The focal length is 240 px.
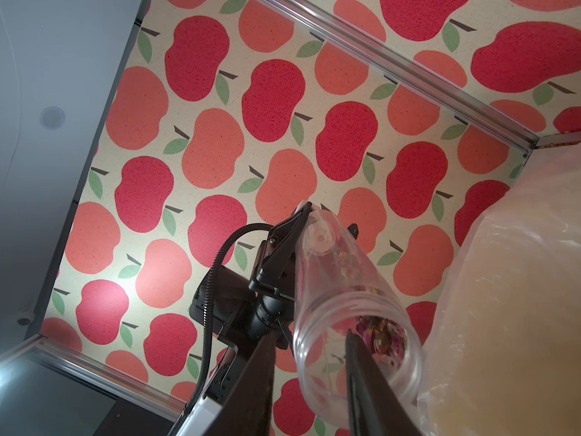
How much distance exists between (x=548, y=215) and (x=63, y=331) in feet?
3.51

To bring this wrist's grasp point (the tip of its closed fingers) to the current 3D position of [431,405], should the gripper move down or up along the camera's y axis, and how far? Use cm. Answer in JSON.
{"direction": "down", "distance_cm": 8.8}

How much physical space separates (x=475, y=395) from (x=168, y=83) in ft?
2.44

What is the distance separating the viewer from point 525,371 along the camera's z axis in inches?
7.09

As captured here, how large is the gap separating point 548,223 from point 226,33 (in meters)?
0.67

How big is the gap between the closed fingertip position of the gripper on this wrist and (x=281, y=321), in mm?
169

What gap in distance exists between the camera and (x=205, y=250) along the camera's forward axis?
0.67 m

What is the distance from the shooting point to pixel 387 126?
1.894 feet

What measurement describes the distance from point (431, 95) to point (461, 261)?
0.49 m

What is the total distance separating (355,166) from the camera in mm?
598

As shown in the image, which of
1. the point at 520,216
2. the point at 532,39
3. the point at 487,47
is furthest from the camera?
the point at 487,47

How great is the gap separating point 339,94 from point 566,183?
1.645ft

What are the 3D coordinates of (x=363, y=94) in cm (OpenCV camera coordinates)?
(17.9, -27.9, 57.1)

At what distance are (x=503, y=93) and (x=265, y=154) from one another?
531mm

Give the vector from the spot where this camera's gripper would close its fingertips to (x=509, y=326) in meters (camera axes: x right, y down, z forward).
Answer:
(0.162, 0.030, 0.082)

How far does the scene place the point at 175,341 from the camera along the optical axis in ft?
2.38

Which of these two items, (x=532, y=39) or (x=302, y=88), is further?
(x=302, y=88)

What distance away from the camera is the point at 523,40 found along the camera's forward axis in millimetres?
359

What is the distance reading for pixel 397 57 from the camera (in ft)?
1.74

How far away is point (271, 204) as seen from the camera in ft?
2.07

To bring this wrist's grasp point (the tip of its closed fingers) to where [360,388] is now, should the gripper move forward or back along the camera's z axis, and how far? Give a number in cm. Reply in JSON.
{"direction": "back", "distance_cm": 2.3}

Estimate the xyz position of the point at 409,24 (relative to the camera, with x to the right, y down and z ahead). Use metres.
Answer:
(0.231, -0.351, 0.448)

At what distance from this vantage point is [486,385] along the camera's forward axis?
0.579ft

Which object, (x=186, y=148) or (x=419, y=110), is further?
(x=186, y=148)

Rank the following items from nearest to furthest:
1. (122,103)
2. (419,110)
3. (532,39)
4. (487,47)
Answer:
(532,39) < (487,47) < (419,110) < (122,103)

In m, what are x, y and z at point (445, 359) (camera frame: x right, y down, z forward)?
(0.126, 0.107, 0.192)
